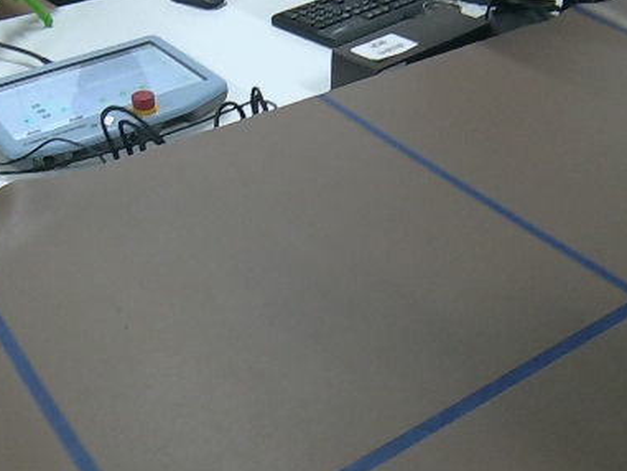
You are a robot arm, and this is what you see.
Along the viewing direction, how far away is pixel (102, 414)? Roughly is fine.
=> Depth: 18 in.
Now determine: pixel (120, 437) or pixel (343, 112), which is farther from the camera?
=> Pixel (343, 112), I'd say.
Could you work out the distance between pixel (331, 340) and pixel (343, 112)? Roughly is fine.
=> I get 13 in.
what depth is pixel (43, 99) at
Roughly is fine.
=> I'd say 38 in.
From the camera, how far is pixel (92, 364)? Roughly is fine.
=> Pixel (92, 364) sits about 20 in away.
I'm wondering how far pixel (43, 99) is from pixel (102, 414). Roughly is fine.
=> I get 24 in.
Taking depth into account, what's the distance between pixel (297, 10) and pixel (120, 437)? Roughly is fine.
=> Best guess: 35 in.
